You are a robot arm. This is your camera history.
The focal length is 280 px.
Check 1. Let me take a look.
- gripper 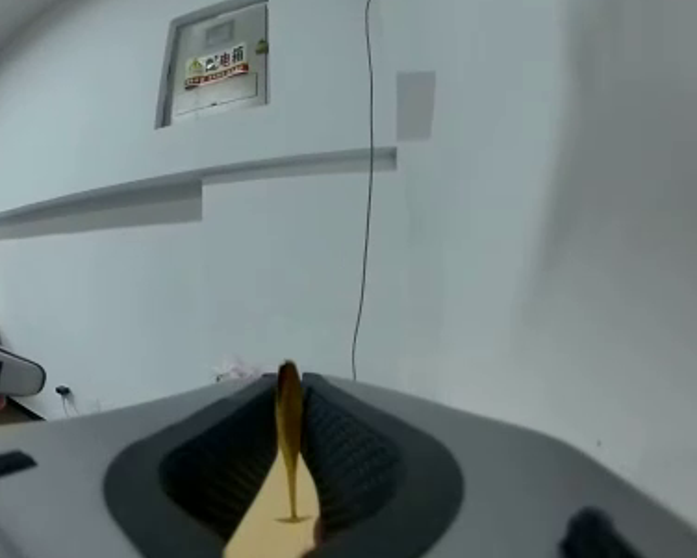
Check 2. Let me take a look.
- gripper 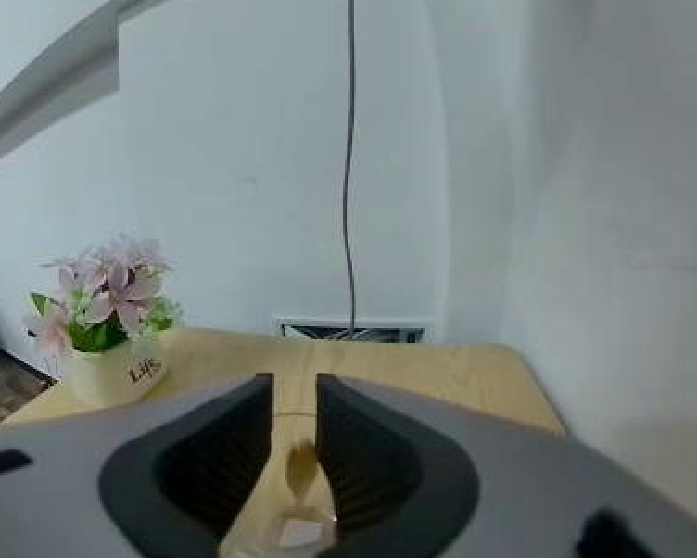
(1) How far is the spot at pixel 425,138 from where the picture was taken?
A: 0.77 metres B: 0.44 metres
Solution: B
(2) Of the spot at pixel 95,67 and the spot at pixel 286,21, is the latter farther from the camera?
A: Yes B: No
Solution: B
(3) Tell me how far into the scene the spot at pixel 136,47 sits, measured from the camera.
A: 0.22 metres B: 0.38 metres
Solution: B
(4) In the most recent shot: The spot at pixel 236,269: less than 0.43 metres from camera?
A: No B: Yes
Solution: A
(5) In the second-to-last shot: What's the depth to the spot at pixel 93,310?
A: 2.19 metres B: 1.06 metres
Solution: B
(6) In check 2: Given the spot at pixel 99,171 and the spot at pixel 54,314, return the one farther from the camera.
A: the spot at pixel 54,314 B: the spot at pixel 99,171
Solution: B
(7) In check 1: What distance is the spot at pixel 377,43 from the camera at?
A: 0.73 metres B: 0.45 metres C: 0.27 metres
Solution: A
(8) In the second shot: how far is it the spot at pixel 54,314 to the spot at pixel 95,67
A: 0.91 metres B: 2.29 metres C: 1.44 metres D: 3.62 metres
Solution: A
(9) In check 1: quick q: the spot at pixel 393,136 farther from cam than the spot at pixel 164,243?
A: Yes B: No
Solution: B
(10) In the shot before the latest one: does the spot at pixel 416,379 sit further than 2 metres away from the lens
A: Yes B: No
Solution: B
